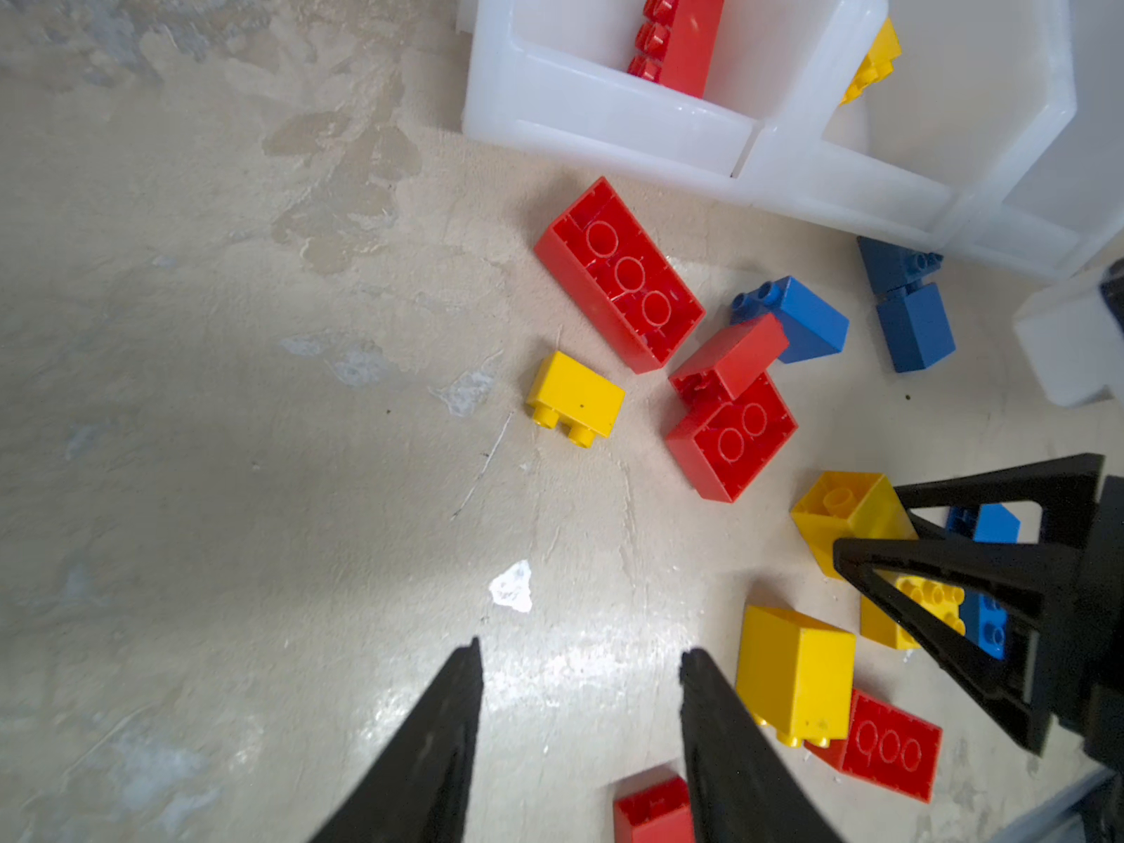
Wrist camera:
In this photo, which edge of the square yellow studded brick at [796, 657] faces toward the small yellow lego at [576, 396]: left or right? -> Left
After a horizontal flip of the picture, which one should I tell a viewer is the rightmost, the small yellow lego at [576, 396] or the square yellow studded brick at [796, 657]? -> The small yellow lego
